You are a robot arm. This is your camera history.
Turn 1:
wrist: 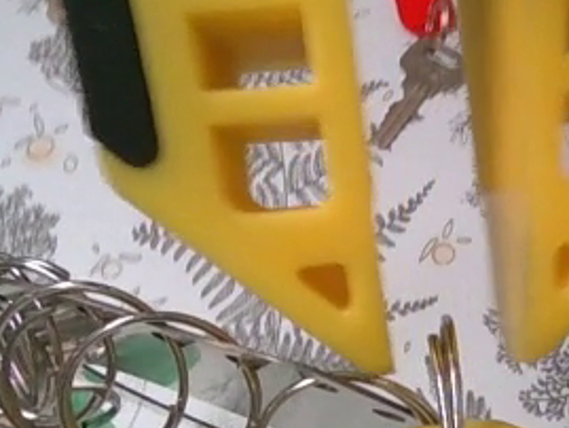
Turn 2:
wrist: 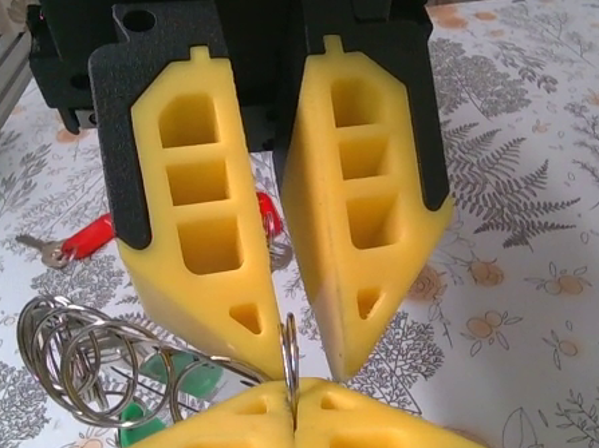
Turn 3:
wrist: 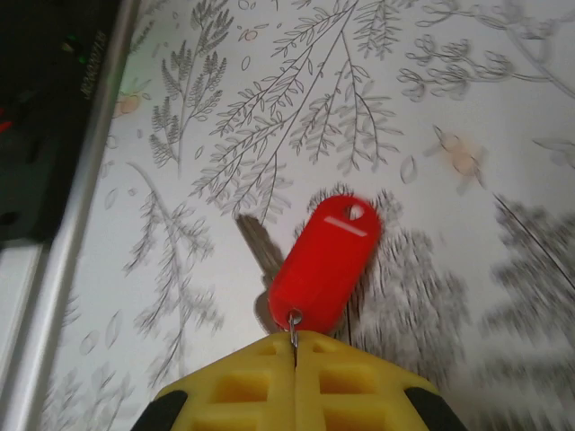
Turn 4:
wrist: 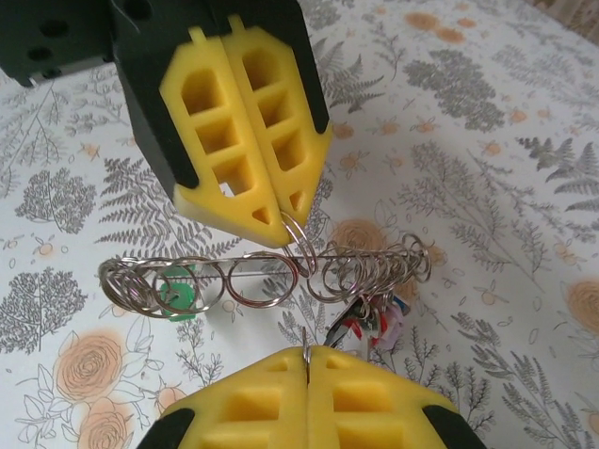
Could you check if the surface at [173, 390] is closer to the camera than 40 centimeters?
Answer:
Yes
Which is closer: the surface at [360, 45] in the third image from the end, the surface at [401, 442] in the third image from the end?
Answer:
It looks like the surface at [401, 442] in the third image from the end is nearer.
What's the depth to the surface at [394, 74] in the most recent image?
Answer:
I'd estimate 39 centimeters.
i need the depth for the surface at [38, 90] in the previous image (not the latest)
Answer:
Looks like 17 centimeters.
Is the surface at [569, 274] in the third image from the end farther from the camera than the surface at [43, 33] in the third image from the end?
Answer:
Yes
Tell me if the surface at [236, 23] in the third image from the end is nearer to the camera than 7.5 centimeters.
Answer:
No
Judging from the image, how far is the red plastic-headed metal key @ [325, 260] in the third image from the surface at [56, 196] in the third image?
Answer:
approx 13 centimeters
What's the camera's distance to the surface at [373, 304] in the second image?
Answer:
Estimated at 10 centimeters.
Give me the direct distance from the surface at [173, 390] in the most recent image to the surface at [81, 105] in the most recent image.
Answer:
Looks like 28 centimeters.
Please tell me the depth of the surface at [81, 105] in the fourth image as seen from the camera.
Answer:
It's roughly 35 centimeters from the lens.
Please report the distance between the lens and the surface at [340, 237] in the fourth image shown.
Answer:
Estimated at 28 centimeters.
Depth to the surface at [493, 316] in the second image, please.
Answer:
Maybe 28 centimeters.
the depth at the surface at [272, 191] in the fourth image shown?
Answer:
Approximately 11 centimeters.
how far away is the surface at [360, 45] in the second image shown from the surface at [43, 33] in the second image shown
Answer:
I'd say 8 centimeters.
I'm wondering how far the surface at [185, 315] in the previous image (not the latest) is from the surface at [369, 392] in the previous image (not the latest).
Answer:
Just about 7 centimeters.
